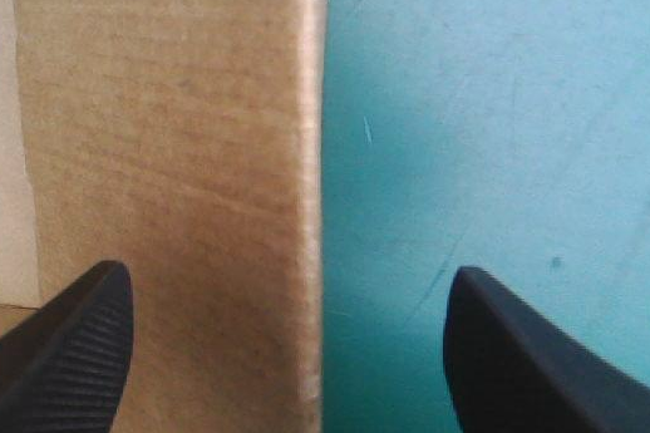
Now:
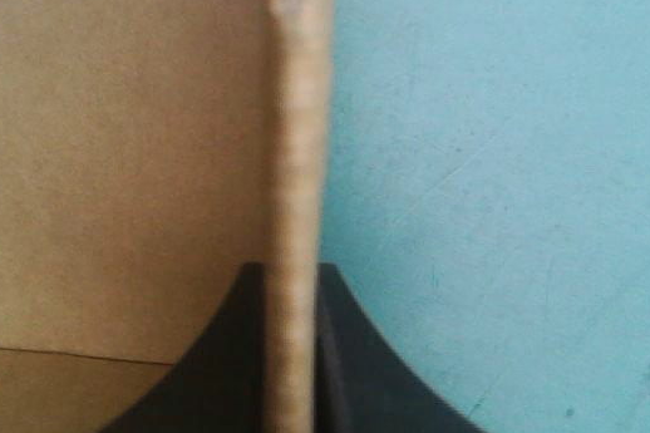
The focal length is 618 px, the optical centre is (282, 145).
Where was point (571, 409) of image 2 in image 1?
[558, 258]
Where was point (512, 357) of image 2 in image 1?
[477, 209]
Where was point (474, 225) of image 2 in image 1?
[409, 55]
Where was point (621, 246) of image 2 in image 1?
[605, 45]
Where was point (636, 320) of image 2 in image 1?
[632, 136]
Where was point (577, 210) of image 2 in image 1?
[542, 8]
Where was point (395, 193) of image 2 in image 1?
hidden
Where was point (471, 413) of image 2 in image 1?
[435, 280]
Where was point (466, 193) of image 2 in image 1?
[392, 16]
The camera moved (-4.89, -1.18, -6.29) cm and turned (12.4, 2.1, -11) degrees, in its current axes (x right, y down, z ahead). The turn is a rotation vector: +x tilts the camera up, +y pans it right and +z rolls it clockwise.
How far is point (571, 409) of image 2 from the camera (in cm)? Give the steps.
In image 1: (558, 258)
Lens distortion: small
Corrected for the turn = (558, 258) rotated by (-12.4, -2.1, 11) degrees = (510, 454)
Shift in x = 510 - 571 = -61 px
Pixels from centre = 510 - 282 = 228 px
Depth = (focal length * move right - pixels from centre * move ahead) / shift = (618 * (-4.89) - 228 * (-6.29)) / (-61) = (-3022.02 - (-1434.12)) / (-61) = -1587.9 / (-61) = 26.0 cm
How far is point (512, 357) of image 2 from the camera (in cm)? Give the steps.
In image 1: (477, 209)
Lens distortion: small
Corrected for the turn = (477, 209) rotated by (-12.4, -2.1, 11) degrees = (433, 384)
Shift in x = 433 - 512 = -79 px
Pixels from centre = 433 - 282 = 151 px
Depth = (focal length * move right - pixels from centre * move ahead) / shift = (618 * (-4.89) - 151 * (-6.29)) / (-79) = (-3022.02 - (-949.79)) / (-79) = -2072.23 / (-79) = 26.2 cm
